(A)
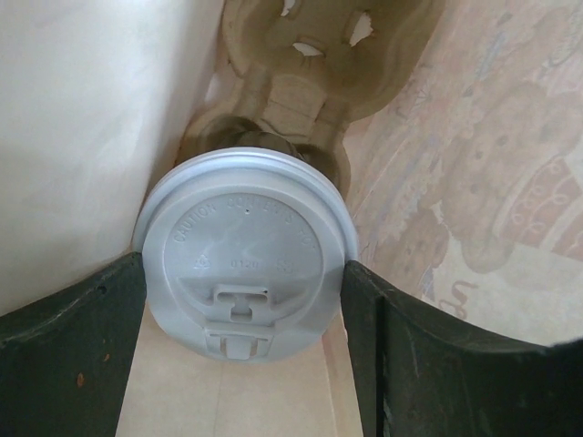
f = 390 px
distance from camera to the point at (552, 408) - 1.9 inches.
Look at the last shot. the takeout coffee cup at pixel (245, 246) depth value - 5.4 inches.
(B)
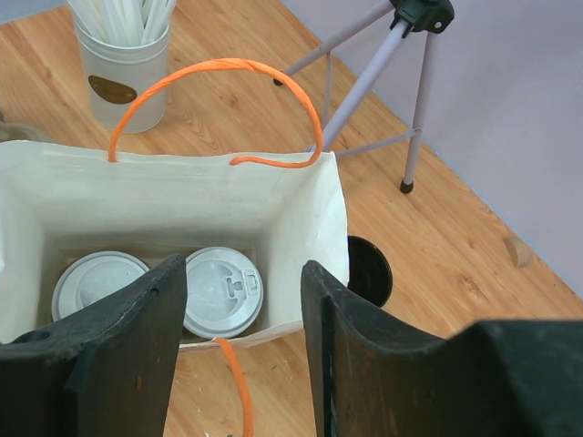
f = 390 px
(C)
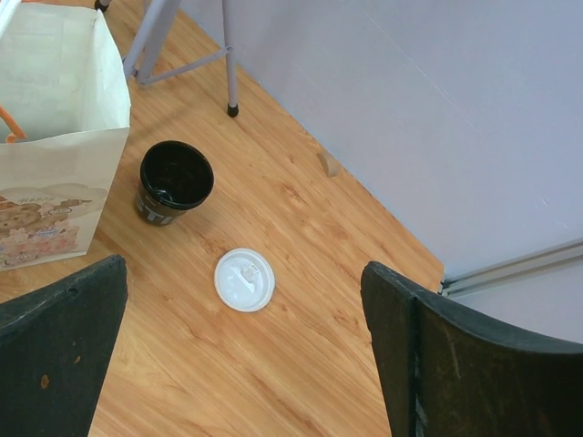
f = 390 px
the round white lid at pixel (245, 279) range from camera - 22.4 inches.
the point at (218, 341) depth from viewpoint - 20.3 inches.
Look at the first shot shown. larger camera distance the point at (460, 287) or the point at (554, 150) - The point at (460, 287).
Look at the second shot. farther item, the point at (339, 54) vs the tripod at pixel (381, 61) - The point at (339, 54).
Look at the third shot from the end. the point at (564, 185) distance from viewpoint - 6.0 inches.
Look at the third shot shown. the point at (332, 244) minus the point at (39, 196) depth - 16.3 inches.
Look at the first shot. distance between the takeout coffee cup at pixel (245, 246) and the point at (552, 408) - 4.0 inches.
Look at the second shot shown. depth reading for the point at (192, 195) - 13.1 inches.
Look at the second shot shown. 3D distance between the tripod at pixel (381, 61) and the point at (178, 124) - 12.4 inches.
